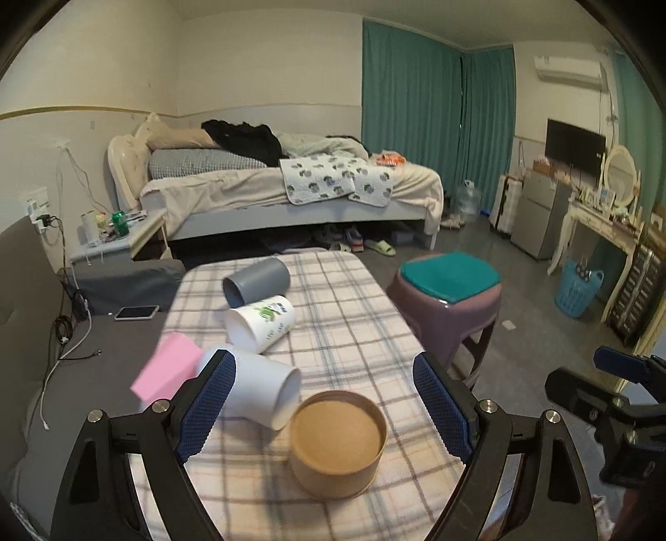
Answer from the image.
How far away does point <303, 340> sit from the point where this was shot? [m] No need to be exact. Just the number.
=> 0.36
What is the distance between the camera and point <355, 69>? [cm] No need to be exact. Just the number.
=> 217
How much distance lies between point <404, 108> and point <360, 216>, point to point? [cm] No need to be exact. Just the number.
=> 218
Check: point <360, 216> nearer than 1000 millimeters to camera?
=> nope
